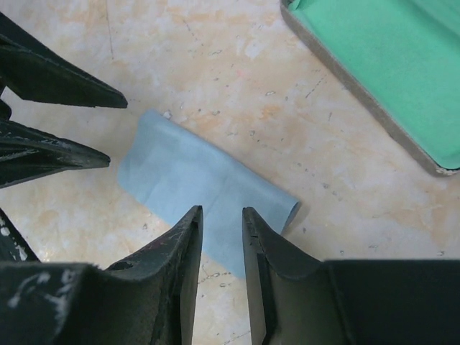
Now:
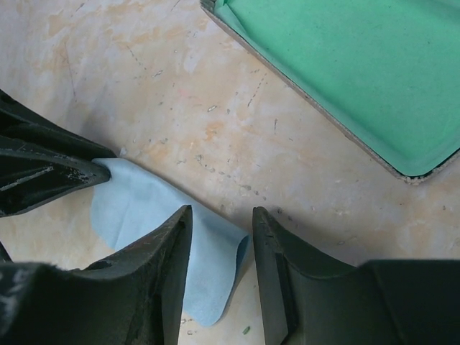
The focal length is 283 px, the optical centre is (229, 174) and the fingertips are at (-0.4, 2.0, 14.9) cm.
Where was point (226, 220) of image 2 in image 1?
[276, 188]
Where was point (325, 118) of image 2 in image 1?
[374, 119]
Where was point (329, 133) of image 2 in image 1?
[376, 131]
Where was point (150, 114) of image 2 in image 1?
[203, 87]
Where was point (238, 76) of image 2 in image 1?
[299, 71]
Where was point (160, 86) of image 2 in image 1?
[217, 64]
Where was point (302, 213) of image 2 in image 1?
[345, 190]
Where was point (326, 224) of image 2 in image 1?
[365, 201]
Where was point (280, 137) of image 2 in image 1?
[333, 128]
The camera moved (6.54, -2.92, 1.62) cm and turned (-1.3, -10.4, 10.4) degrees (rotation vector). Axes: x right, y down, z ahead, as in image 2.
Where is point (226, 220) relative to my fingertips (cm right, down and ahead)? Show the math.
In image 1: (276, 188)
Lens distortion: small
With the camera's turn undone = (276, 188) rotated by (1.3, 10.4, -10.4) degrees = (332, 168)
Disparity in x = 332 − 226 = 106 px
Pixels from centre = 332 − 229 = 103 px
Depth = (focal length × move right − pixels from centre × move ahead) / disparity = (283 × 6.54 − 103 × 1.62) / 106 = (1850.82 − 166.86) / 106 = 1683.96 / 106 = 15.9 cm
Right of the camera = (x − centre x) × depth / focal length = (226 − 229) × 15.9 / 283 = -0.2 cm
Down from the camera = (y − centre y) × depth / focal length = (220 − 174) × 15.9 / 283 = 2.6 cm
Offset = (right, down, depth) − fingertips = (-0.2, 2.6, 15.9) − (-0.4, 2.0, 14.9) = (0.2, 0.6, 1.0) cm
Is that point where the fingertips would close? maybe
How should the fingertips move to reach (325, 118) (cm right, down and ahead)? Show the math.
In image 1: (374, 119)
Lens distortion: small
With the camera's turn undone = (374, 119) rotated by (1.3, 10.4, -10.4) degrees = (432, 72)
Disparity in x = 432 − 325 = 107 px
Pixels from centre = 432 − 229 = 203 px
Depth = (focal length × move right − pixels from centre × move ahead) / disparity = (283 × 6.54 − 203 × 1.62) / 107 = (1850.82 − 328.86) / 107 = 1521.96 / 107 = 14.2 cm
Right of the camera = (x − centre x) × depth / focal length = (325 − 229) × 14.2 / 283 = 4.8 cm
Down from the camera = (y − centre y) × depth / focal length = (118 − 174) × 14.2 / 283 = -2.8 cm
Offset = (right, down, depth) − fingertips = (4.8, -2.8, 14.2) − (-0.4, 2.0, 14.9) = (5.2, -4.8, -0.7) cm
Is that point where the fingertips would close? no
